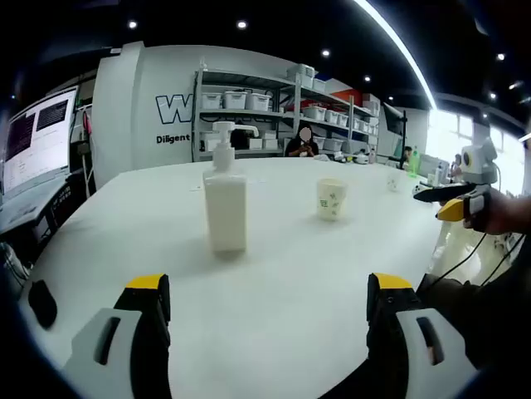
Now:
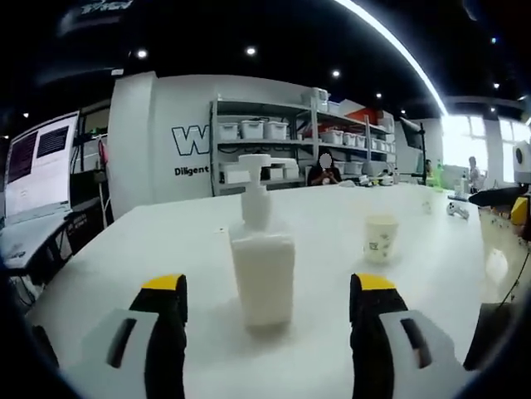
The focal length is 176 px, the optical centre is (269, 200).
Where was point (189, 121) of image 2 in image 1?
[173, 90]
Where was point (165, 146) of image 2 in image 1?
[148, 115]
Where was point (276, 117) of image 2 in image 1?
[260, 89]
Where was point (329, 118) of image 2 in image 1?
[313, 95]
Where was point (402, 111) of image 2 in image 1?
[390, 98]
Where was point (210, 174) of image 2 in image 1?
[191, 143]
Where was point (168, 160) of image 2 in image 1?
[150, 128]
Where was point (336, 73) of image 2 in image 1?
[326, 53]
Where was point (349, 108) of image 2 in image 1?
[335, 87]
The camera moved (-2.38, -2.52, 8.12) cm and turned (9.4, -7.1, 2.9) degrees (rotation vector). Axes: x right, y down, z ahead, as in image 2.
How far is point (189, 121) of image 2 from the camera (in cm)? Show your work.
Same point in image 1: (173, 90)
Lens distortion: too large to triangulate
Depth ≈ 250.7 cm
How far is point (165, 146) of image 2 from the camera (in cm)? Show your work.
Same point in image 1: (148, 115)
Lens distortion: too large to triangulate
Depth ≈ 241.0 cm
